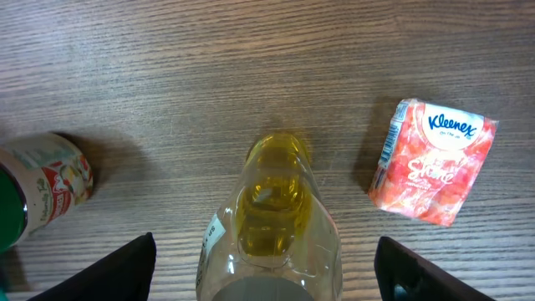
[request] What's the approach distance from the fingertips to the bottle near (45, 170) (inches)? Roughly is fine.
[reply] 3 in
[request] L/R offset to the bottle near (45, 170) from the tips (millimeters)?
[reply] left by 141 mm
